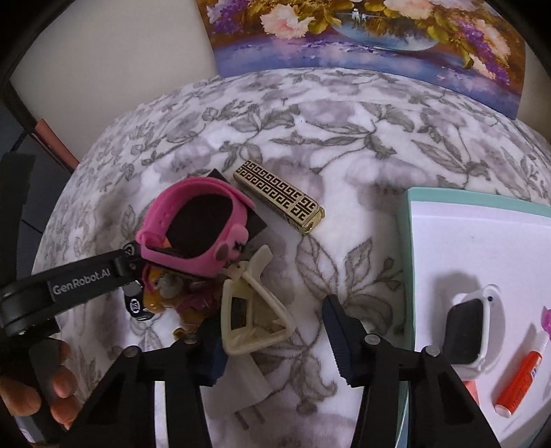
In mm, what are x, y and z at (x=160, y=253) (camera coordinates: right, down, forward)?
(-55, 5, 88)

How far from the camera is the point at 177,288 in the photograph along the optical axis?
0.119 m

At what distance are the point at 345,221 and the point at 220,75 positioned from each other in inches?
15.43

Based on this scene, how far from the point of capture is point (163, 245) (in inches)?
4.10

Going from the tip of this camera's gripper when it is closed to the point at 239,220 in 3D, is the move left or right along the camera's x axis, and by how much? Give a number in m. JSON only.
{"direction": "left", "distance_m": 0.018}

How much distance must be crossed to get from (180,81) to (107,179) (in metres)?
0.298

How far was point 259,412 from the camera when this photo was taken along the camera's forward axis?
0.333 ft

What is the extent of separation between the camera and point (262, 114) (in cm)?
19.4

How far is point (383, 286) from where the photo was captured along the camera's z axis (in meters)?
0.118

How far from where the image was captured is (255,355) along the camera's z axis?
118 millimetres

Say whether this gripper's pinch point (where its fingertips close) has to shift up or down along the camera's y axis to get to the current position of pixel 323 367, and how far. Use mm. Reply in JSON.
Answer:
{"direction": "down", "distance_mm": 37}

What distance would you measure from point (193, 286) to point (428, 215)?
165mm

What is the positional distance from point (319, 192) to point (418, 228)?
78 millimetres

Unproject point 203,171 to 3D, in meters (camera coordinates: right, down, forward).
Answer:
(-0.076, -0.071, 0.195)

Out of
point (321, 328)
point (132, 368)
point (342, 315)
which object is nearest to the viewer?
point (132, 368)

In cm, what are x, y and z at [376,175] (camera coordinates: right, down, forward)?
(7.6, -5.2, 14.8)

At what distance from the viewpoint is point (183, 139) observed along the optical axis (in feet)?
0.778

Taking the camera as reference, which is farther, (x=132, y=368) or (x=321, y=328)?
(x=321, y=328)

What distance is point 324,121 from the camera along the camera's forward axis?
18.5cm

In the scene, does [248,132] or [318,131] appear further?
[248,132]

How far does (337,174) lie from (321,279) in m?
0.083

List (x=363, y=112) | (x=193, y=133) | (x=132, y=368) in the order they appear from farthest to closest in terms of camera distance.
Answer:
(x=193, y=133) → (x=363, y=112) → (x=132, y=368)

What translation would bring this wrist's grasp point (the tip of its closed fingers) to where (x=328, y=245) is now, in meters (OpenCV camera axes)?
(0.031, -0.035, 0.008)

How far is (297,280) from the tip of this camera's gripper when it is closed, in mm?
17

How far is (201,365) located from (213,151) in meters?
0.204

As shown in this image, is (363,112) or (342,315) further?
(363,112)

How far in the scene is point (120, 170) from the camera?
0.846ft
